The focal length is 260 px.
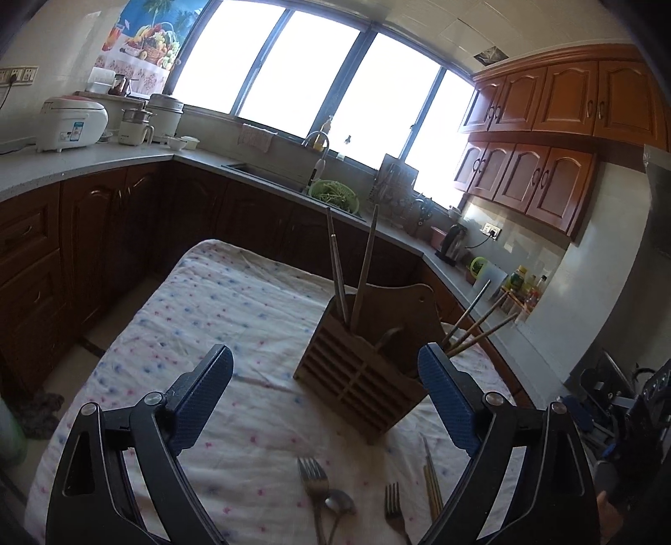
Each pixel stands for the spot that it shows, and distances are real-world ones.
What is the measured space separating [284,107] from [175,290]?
178.3cm

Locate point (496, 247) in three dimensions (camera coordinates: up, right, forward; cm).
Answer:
(18.4, 114.0, 142.0)

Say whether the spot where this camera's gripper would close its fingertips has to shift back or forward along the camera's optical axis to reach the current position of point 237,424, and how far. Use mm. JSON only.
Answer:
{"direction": "forward", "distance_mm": 99}

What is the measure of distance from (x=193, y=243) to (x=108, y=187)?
2.031 feet

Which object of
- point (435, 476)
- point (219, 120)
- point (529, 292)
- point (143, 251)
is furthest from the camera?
point (219, 120)

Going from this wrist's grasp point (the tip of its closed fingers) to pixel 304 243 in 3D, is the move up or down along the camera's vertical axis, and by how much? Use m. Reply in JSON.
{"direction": "up", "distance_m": 0.191}

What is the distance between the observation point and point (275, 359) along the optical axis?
0.338 meters

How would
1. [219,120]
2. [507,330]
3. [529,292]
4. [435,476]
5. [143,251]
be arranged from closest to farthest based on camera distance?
[435,476], [507,330], [529,292], [143,251], [219,120]

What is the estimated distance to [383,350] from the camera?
0.269 meters

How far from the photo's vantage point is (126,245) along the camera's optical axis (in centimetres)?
96.2

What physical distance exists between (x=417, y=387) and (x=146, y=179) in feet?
4.139

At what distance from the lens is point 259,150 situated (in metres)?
1.555

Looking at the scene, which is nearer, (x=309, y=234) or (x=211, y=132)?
(x=309, y=234)

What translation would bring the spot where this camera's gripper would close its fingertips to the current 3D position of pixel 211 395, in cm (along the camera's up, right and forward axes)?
(-1.0, -4.1, -4.8)

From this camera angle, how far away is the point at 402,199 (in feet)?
5.080

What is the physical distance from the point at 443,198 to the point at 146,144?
212.7 cm

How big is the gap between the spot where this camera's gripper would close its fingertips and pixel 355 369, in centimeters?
16.0

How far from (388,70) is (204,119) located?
4.671 ft

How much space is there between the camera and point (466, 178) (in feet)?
4.996

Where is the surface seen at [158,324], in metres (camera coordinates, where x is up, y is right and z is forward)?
(-0.066, -0.219, 0.291)

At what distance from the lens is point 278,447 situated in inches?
8.82

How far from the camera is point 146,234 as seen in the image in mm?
1131

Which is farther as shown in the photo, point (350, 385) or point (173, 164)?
point (173, 164)

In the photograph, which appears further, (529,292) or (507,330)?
(529,292)

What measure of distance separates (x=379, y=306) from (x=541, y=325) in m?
0.941

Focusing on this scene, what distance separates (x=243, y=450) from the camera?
0.205 m

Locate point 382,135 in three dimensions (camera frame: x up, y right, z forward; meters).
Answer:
(1.048, 0.448, 1.703)
